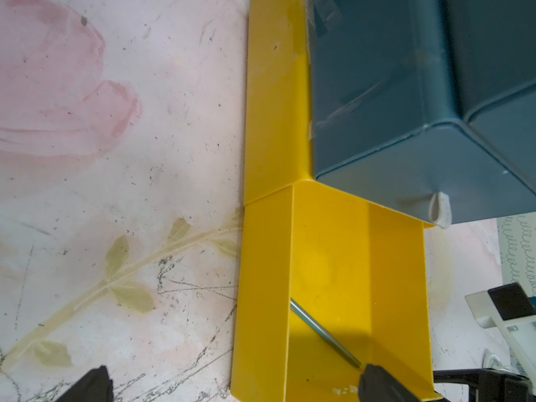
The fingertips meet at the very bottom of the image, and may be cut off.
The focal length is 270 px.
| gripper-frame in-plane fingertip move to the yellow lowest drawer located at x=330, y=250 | right: 3.8 inches, down: 2.1 inches |
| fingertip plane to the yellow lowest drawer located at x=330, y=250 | 7.0 inches |
